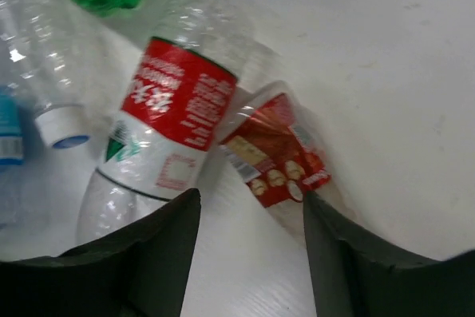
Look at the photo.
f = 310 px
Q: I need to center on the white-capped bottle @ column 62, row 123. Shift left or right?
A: Left
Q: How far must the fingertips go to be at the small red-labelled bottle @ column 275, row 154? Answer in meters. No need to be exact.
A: Around 0.04 meters
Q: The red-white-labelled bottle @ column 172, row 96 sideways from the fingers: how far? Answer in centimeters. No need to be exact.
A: Left: 5 centimeters
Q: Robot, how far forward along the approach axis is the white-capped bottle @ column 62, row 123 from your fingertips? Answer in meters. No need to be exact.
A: Around 0.07 meters
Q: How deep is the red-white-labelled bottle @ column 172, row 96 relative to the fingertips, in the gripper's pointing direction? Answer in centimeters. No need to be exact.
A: Around 6 centimeters
